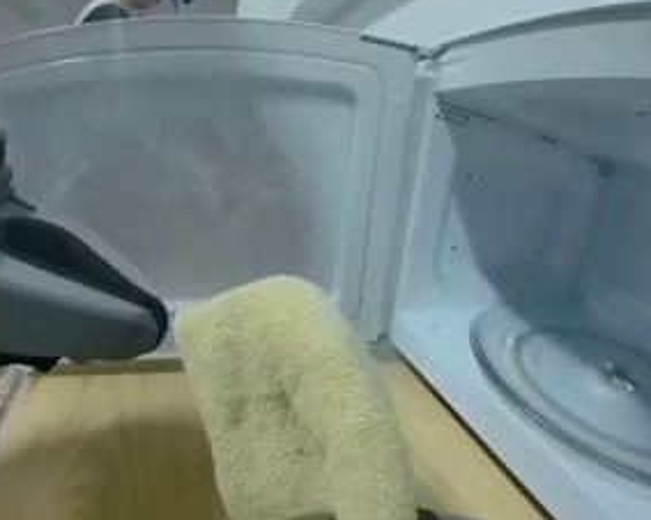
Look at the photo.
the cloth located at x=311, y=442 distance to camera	102 mm
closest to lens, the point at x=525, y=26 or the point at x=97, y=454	the point at x=525, y=26
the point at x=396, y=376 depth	274 mm
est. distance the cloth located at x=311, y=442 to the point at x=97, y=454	176 mm
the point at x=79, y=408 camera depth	222 mm
